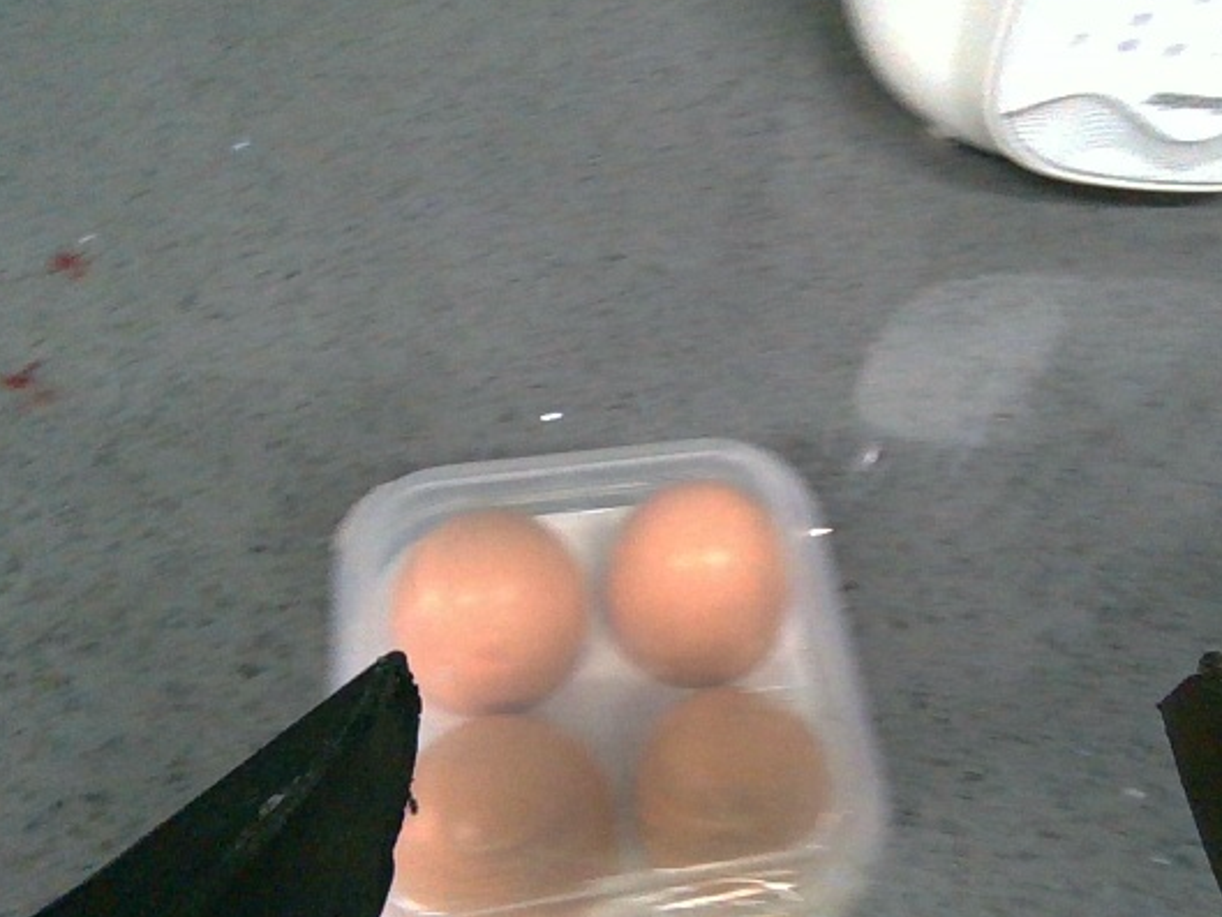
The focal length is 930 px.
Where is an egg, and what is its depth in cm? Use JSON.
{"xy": [488, 590], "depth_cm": 17.5}
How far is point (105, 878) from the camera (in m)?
0.067
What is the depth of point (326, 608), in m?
0.232
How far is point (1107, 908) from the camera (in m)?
0.216
